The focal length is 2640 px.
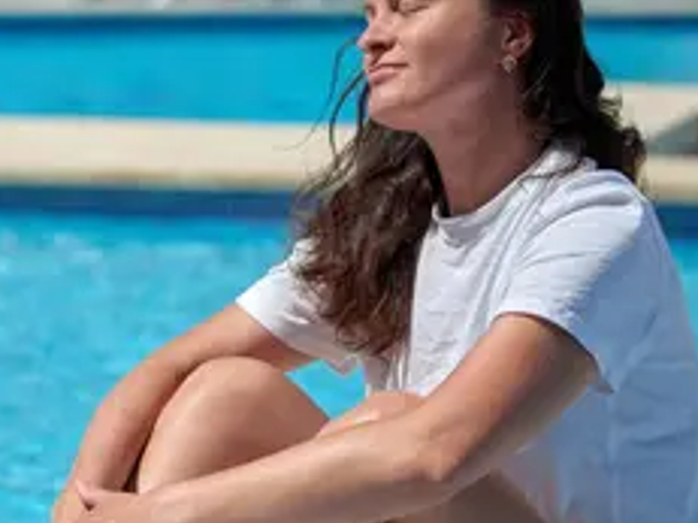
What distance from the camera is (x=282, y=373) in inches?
111

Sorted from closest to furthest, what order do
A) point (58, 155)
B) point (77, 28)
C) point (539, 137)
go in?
1. point (539, 137)
2. point (58, 155)
3. point (77, 28)

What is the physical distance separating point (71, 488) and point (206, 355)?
0.85ft

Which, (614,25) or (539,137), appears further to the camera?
(614,25)

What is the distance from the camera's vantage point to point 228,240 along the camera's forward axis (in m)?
8.76

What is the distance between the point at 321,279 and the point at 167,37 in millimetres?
13601

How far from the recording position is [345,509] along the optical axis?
2424mm

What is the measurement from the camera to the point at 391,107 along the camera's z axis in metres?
2.65

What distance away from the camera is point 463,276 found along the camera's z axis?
8.92ft

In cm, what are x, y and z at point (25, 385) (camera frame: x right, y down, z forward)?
(-82, 31, 663)

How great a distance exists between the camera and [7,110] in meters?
13.4

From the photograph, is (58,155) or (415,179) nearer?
(415,179)

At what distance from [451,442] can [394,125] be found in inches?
16.0

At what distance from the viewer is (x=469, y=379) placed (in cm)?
246

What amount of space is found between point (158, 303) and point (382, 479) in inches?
213

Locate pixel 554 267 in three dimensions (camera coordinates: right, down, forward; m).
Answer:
(0.19, 0.01, 2.53)

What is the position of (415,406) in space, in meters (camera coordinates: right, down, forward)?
(0.06, 0.14, 2.49)

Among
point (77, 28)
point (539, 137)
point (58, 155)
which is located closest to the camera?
point (539, 137)

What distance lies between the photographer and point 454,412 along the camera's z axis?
7.94ft

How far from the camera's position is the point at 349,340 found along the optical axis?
9.50ft

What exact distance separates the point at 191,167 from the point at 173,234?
0.24 meters

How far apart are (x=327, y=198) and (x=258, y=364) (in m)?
0.29
